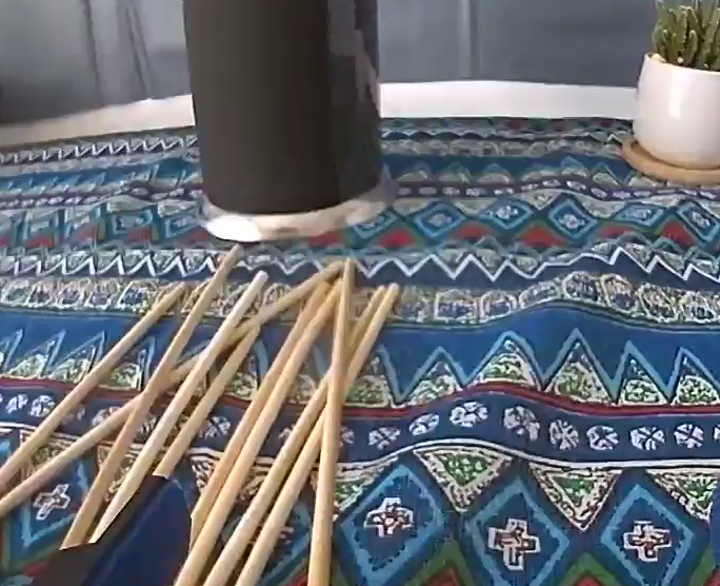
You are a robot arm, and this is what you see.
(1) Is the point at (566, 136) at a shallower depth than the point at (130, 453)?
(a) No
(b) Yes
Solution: a
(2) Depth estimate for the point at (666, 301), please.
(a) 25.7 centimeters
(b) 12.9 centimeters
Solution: a
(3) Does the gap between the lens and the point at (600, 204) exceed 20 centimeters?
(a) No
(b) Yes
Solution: b
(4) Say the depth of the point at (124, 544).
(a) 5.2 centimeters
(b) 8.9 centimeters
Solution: b
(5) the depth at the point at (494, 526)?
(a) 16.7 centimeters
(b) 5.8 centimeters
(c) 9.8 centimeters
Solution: a
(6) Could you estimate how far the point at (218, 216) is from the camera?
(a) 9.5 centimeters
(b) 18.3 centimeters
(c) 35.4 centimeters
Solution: c
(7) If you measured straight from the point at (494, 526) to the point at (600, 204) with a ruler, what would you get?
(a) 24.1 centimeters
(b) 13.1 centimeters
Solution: a
